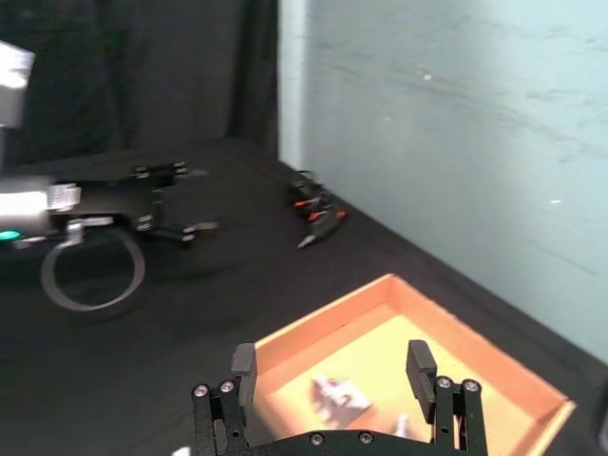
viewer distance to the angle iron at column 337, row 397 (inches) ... 11.1
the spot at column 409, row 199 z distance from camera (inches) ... 35.1
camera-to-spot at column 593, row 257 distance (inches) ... 24.2
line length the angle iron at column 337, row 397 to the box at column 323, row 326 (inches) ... 4.0
